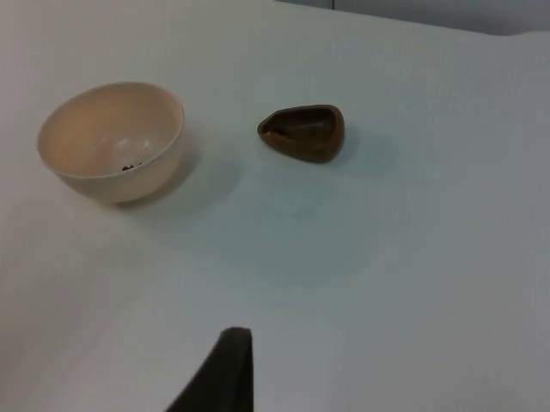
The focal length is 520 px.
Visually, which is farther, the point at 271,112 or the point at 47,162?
the point at 271,112

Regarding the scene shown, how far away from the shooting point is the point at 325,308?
1.459 feet

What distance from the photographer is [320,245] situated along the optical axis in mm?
489

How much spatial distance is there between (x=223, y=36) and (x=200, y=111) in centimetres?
16.7

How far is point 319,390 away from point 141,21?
2.065 ft

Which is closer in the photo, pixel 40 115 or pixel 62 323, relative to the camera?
pixel 62 323

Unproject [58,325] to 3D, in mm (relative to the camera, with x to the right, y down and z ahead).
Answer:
(-187, 91, 459)

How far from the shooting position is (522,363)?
1.309 ft

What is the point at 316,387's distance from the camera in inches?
15.80

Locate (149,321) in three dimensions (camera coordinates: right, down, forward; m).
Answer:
(-0.107, 0.087, 0.452)

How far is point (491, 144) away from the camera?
0.555 meters

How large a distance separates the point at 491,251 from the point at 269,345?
0.214m

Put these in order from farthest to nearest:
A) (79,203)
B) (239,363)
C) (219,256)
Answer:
(79,203), (219,256), (239,363)

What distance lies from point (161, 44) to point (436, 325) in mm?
547

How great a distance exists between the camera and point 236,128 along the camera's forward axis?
2.006 ft

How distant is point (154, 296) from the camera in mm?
469

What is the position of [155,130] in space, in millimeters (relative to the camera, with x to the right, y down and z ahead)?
(-132, -101, 585)

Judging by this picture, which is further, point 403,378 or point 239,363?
point 403,378

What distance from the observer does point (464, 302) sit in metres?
0.437

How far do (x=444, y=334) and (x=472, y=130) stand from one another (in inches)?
10.05

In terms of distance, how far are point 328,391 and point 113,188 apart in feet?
0.874

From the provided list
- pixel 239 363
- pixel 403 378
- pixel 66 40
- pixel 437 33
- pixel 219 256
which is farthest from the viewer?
pixel 66 40

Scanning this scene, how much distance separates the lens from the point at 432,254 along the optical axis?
471mm
